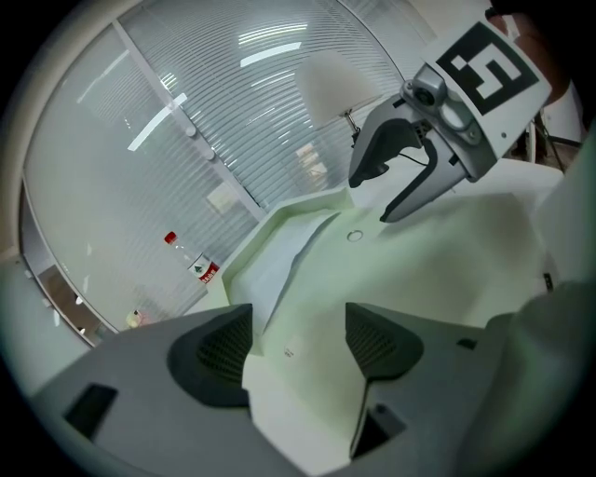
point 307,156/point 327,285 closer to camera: point 327,285
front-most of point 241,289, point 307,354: point 307,354
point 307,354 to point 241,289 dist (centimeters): 20.1
